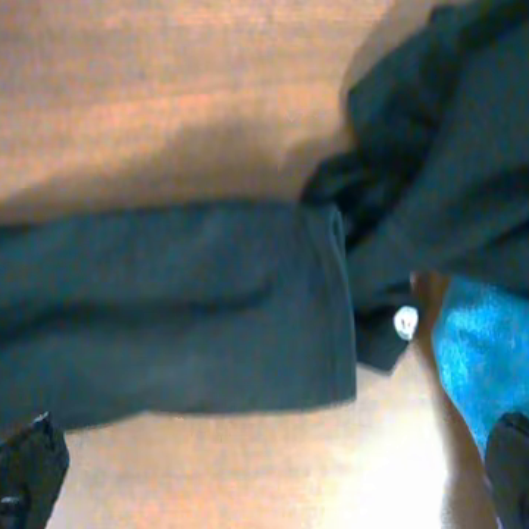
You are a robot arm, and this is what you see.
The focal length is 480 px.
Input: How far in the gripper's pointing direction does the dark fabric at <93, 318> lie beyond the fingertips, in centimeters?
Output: 17.3 centimeters.
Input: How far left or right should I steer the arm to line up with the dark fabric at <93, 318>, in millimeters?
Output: 109 millimeters to the left.
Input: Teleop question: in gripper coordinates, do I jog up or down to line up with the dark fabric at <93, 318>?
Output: Down.
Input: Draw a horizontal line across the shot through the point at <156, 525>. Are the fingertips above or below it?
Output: Above.
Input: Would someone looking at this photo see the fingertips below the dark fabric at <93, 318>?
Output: Yes.
